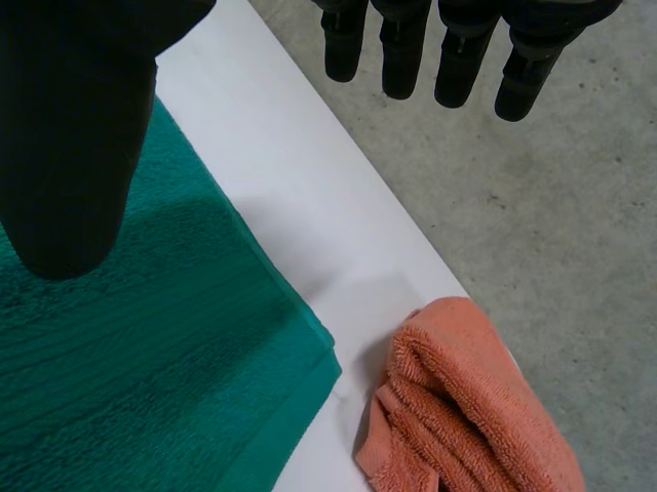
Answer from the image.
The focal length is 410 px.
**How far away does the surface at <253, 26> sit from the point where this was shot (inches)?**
21.4 inches

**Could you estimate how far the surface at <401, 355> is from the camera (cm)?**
23.1 centimeters

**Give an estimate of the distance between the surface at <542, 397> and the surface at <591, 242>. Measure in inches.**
9.5 inches

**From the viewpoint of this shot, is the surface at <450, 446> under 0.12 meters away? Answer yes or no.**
No

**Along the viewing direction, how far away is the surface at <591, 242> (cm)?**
51.4 centimeters

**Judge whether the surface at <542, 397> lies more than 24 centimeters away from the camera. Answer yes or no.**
Yes

